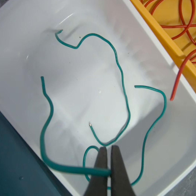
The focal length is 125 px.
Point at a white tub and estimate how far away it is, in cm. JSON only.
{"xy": [13, 61], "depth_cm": 15.5}
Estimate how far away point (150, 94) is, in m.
0.19
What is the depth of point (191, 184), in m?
0.21
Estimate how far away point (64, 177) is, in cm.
13.0
